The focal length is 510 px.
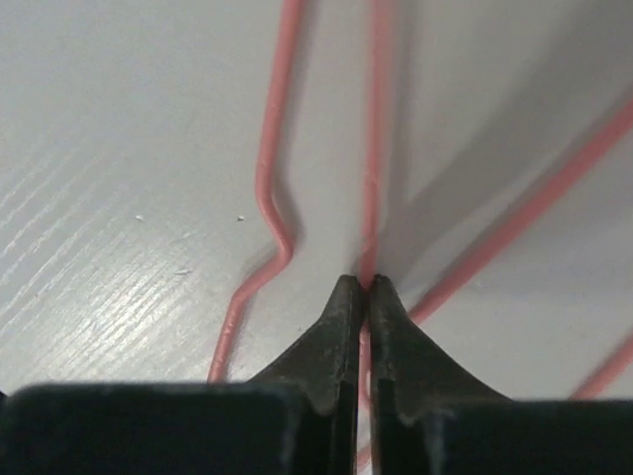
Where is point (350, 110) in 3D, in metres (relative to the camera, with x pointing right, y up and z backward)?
(0.009, 0.033, -0.131)

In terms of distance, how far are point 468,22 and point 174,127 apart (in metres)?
0.082

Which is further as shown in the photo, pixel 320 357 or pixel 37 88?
pixel 37 88

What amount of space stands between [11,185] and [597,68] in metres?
0.167

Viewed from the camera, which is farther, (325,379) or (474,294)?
(474,294)

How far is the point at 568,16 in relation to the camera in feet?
0.365

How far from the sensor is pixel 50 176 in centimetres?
16.0

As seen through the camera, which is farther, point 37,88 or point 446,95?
point 37,88

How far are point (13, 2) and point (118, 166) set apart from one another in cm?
4.8

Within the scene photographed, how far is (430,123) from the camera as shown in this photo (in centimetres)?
12.8

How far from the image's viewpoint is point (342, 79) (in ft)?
0.423

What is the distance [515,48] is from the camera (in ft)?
0.382

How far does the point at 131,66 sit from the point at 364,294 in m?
0.086

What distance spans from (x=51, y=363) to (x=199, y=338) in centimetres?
5.9

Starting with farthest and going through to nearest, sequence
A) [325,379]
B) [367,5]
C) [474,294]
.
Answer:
[474,294] → [367,5] → [325,379]

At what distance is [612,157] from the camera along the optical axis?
121 millimetres

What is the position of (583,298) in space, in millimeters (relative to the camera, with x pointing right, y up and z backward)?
(75, -17, -137)

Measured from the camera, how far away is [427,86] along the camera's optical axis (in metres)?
0.125

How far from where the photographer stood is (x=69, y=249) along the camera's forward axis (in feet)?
0.554

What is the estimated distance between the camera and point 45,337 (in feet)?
0.611

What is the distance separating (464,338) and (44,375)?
14.9 cm

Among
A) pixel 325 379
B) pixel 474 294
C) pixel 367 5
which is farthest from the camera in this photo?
pixel 474 294

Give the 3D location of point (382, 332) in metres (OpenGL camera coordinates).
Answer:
(0.013, -0.019, -0.101)
